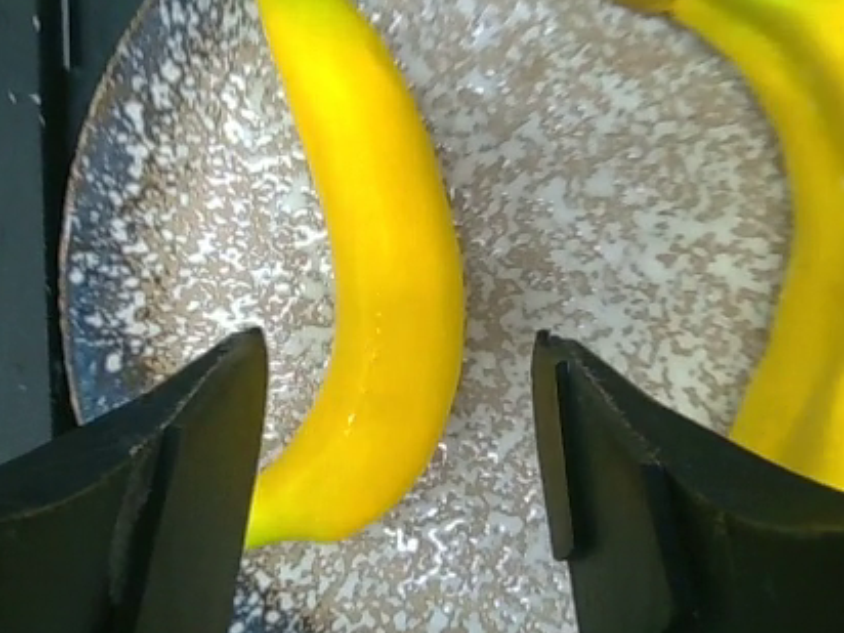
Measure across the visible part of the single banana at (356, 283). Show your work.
True size: about 13.6 cm
Endpoints: (354, 532), (360, 10)
Size in the image = sqrt((360 - 354)^2 + (532 - 10)^2) = 522 px
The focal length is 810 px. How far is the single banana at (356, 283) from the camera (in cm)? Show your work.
Distance from the camera = focal length * true size / size in the image = 810 * 13.6 / 522 = 21.1 cm
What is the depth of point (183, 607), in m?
0.095
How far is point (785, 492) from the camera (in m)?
0.077
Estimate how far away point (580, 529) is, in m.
0.115
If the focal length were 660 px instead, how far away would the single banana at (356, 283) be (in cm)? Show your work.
Distance from the camera = focal length * true size / size in the image = 660 * 13.6 / 522 = 17.2 cm
